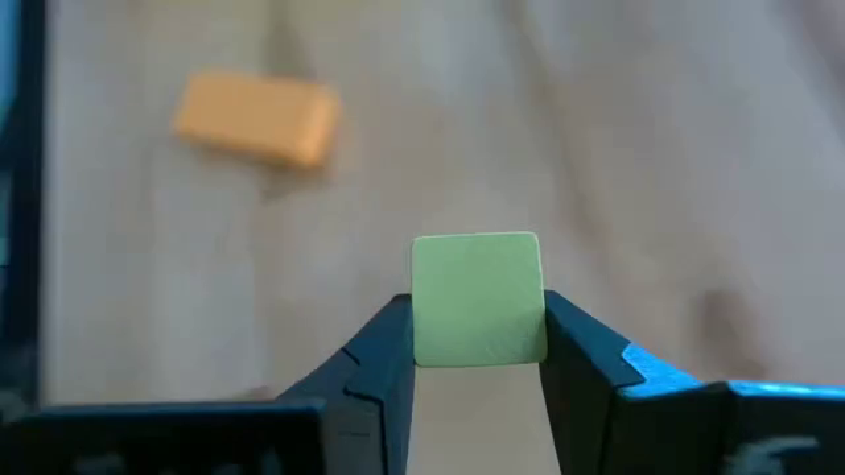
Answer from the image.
Length of the loose orange bar, in cm? Roughly is fine. Leave out the unit. 7
how far apart the loose orange bar located at x=258, y=119 and the yellow-green cube located at x=477, y=300
Give it in cm. Roughly is fine. Leave out the unit. 12
At what distance from the camera does the yellow-green cube appear, in cm? Roughly is fine. Leave out the unit. 10
